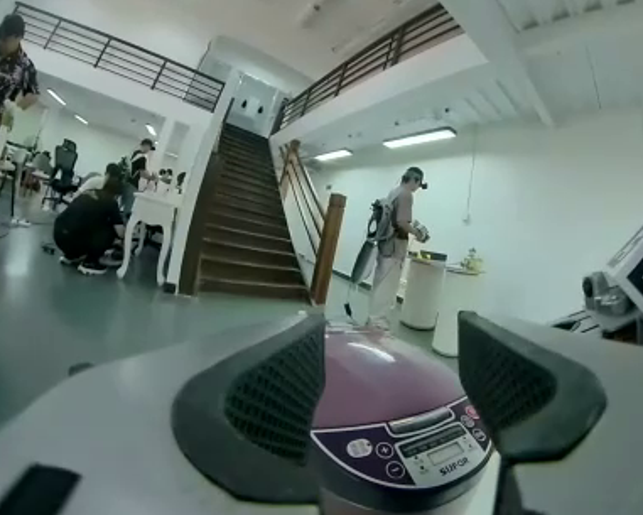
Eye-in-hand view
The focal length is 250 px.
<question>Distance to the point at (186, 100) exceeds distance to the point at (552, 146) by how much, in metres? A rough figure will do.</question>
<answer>3.2 meters</answer>
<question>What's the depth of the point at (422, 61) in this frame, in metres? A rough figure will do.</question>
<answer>1.8 meters</answer>
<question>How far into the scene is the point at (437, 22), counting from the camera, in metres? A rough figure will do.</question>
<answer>1.9 meters</answer>
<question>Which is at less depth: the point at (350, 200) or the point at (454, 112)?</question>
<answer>the point at (454, 112)</answer>
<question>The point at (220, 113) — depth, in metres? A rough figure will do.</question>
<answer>2.2 meters</answer>
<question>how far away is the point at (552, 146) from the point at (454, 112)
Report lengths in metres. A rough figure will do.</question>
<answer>1.2 meters</answer>
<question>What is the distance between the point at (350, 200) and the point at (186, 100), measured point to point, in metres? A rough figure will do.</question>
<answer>4.4 meters</answer>
